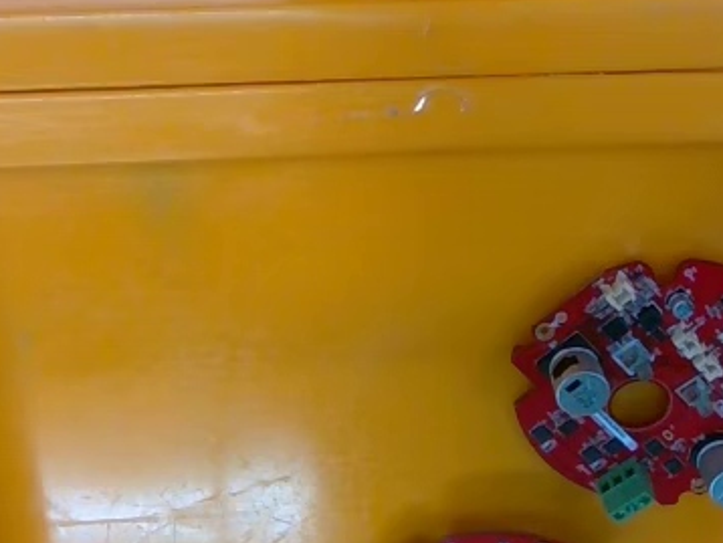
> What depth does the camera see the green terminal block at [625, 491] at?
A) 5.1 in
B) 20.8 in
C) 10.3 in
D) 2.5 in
C)
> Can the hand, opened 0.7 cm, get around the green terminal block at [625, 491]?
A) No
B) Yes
A)
